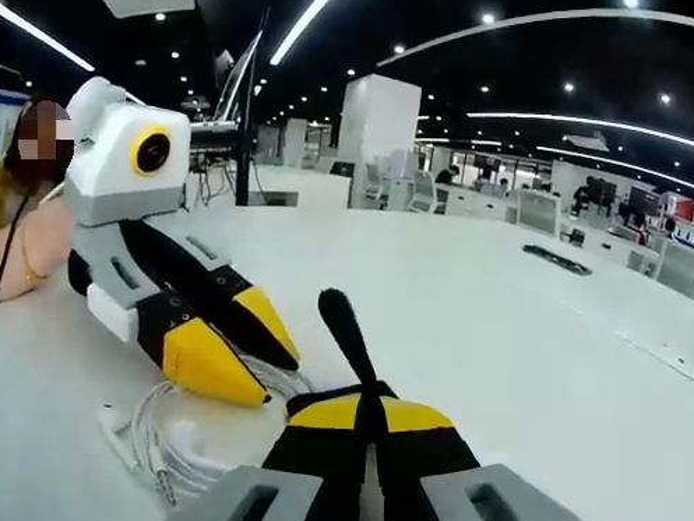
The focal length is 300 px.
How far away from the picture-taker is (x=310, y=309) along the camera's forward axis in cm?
22.1

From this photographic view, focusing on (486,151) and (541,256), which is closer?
(541,256)

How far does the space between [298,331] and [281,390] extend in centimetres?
5.9

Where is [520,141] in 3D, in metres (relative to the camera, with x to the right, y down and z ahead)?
(3.147, -2.246, 4.467)

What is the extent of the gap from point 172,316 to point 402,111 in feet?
16.258

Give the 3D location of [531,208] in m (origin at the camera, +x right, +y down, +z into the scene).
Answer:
(1.472, -0.433, 2.022)

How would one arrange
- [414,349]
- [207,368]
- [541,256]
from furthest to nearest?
[541,256] > [414,349] > [207,368]

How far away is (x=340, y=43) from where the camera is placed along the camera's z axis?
3398mm

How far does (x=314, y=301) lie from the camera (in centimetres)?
23.4

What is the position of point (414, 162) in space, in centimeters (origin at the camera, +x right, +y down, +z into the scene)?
(92.9, -139.3, 395.0)

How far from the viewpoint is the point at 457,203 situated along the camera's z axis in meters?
2.887

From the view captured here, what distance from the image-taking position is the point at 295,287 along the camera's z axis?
0.837 ft

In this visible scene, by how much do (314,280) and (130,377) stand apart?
184 mm

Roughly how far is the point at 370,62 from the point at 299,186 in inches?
124.55

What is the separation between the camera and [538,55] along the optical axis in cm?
235.3

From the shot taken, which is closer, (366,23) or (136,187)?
(136,187)

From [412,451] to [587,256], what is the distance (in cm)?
80.9

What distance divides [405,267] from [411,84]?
508.2 centimetres

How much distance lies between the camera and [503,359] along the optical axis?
0.176m

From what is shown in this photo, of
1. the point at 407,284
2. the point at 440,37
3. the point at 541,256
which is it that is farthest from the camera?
the point at 440,37

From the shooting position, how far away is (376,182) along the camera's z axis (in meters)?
4.277

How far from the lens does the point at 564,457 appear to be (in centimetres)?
9.1
